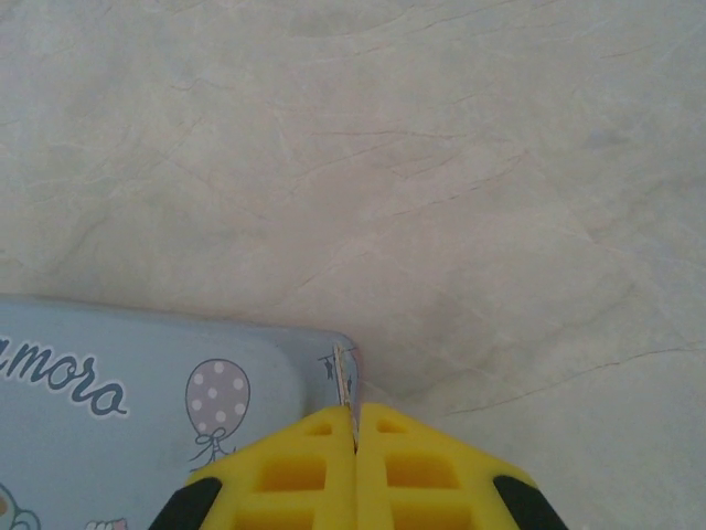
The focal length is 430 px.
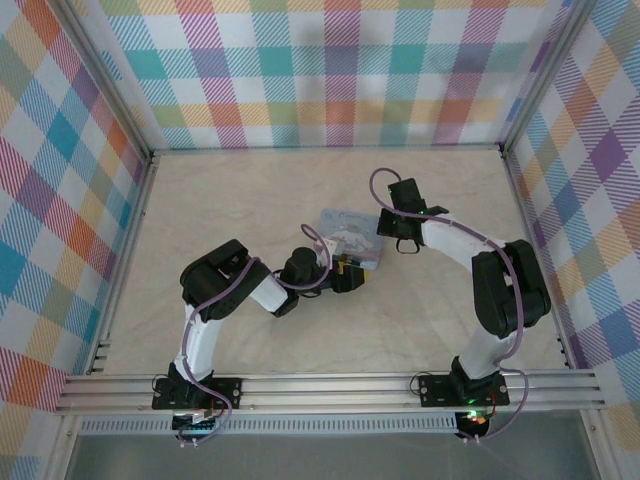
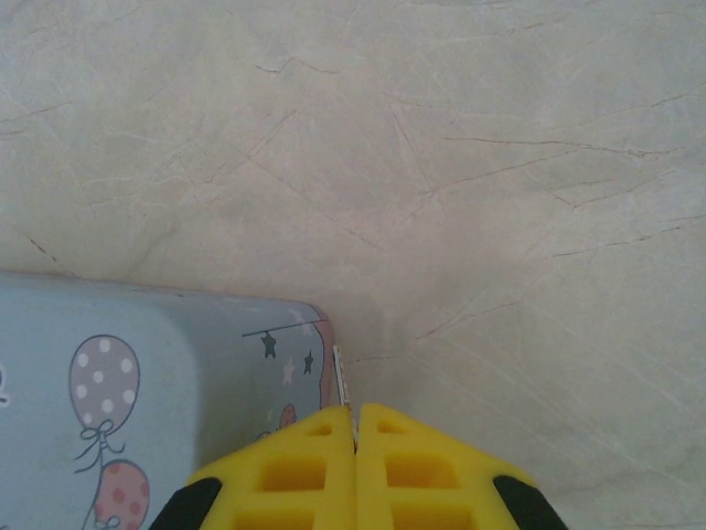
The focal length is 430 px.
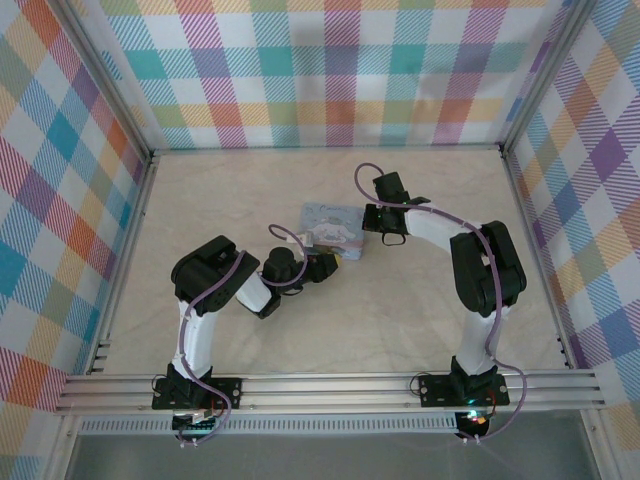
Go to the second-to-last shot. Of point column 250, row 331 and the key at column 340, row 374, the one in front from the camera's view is point column 250, row 331.
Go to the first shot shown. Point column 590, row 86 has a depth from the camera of 15.6 cm.
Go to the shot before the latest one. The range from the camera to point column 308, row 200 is 14.8 cm.
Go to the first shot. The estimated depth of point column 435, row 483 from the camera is 7.3 cm.
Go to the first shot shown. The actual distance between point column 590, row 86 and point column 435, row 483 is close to 15.1 cm.
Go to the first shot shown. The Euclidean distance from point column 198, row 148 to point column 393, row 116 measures 8.6 cm.
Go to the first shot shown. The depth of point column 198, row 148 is 18.9 cm.
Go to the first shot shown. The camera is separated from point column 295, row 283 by 17.2 cm.
